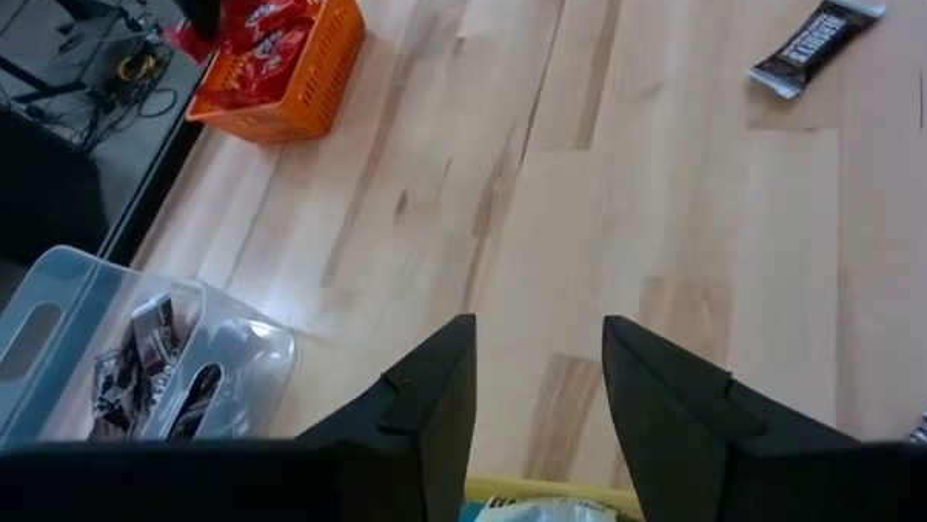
How far must the arm move sideways so the gripper is aligned with the dark brown candy at (846, 16)?
(A) 188 mm right
(B) 188 mm left
(A)
Along the gripper's forward direction, how far do the fingertips have left to the dark brown candy at (846, 16)?
(A) 102 mm
(B) 212 mm
(B)
